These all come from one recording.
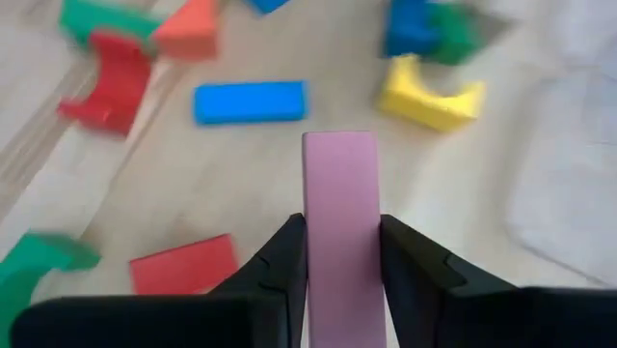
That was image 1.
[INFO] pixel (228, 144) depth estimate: 21.7 cm.
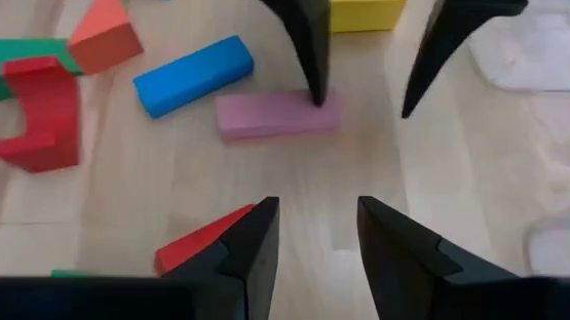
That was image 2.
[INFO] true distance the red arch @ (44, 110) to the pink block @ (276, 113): 13.9 cm.
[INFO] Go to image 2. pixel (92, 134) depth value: 20.7 cm.
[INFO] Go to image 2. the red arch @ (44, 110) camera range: 19.8 cm.
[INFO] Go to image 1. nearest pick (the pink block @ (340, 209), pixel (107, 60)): The pink block @ (340, 209).
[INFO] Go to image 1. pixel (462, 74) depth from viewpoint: 25.1 cm.
